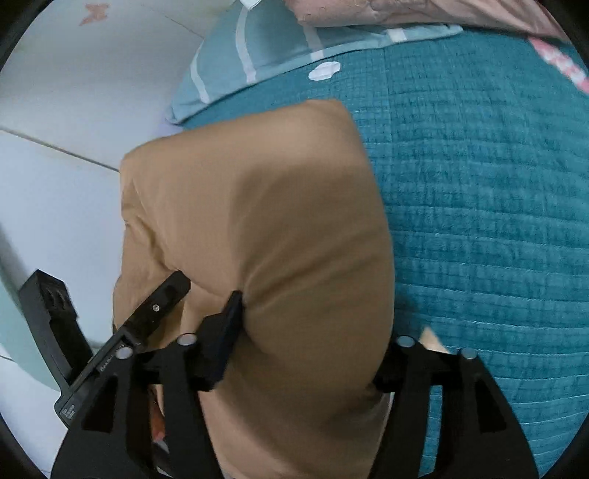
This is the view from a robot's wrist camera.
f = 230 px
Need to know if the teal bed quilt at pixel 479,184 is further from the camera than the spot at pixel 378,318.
yes
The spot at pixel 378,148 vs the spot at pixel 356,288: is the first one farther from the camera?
yes
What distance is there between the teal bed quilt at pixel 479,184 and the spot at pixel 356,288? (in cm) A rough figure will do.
12 cm
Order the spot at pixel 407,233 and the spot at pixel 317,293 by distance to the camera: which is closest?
the spot at pixel 317,293
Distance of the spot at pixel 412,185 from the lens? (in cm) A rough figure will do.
14 cm
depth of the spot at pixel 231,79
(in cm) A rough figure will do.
29 cm
